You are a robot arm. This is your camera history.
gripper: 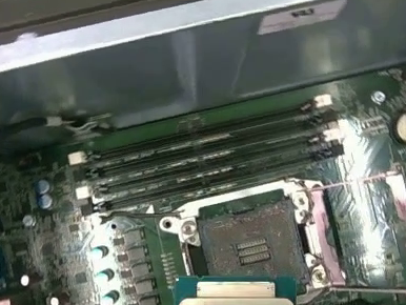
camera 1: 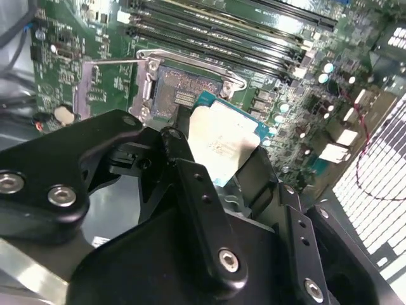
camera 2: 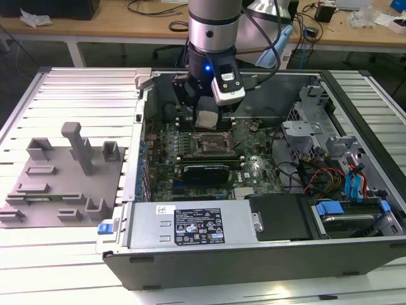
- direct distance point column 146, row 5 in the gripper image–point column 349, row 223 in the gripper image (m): 0.19
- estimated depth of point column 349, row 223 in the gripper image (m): 0.25
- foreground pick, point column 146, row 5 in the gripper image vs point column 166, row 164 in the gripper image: point column 146, row 5 in the gripper image
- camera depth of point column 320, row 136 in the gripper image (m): 0.25
